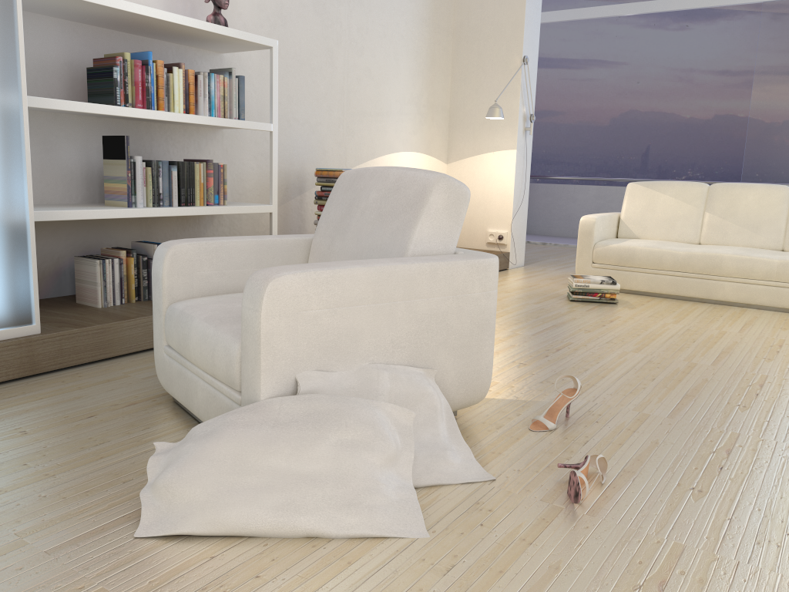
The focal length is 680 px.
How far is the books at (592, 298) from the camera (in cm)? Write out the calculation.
Edges: (567, 296), (617, 299)
Real size ≈ 35.7 cm
Size in the image = √((617 − 567)² + (299 − 296)²) = 50 px
Depth = focal length × real size / size in the image = 680 × 35.7 / 50 = 485.5 cm
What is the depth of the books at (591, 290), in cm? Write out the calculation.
Edges: (569, 290), (620, 289)
Real size ≈ 36.3 cm
Size in the image = √((620 − 569)² + (290 − 289)²) = 51 px
Depth = focal length × real size / size in the image = 680 × 36.3 / 51 = 484.0 cm
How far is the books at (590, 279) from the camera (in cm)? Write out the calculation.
Edges: (568, 278), (616, 280)
Real size ≈ 33.6 cm
Size in the image = √((616 − 568)² + (280 − 278)²) = 48 px
Depth = focal length × real size / size in the image = 680 × 33.6 / 48 = 476.0 cm
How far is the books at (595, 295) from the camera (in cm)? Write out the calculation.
Edges: (567, 295), (616, 297)
Real size ≈ 35.2 cm
Size in the image = √((616 − 567)² + (297 − 295)²) = 49 px
Depth = focal length × real size / size in the image = 680 × 35.2 / 49 = 488.5 cm
